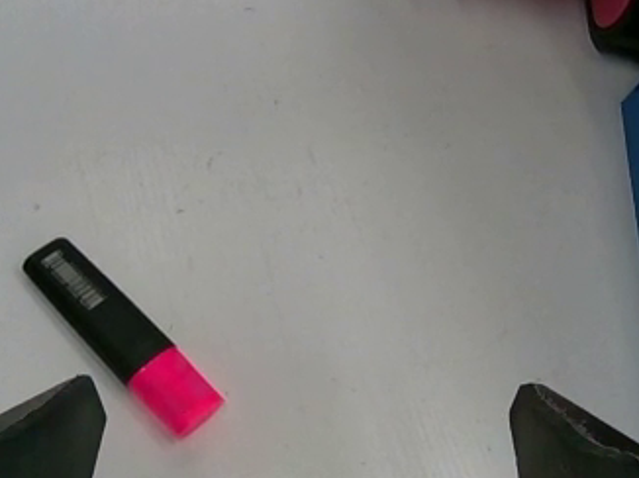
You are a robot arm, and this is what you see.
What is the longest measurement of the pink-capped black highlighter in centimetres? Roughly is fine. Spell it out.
Eleven centimetres

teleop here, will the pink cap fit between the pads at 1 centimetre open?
Nope

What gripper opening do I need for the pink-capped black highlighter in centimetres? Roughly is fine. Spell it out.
Three centimetres

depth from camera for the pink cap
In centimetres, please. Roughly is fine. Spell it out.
Thirty-two centimetres

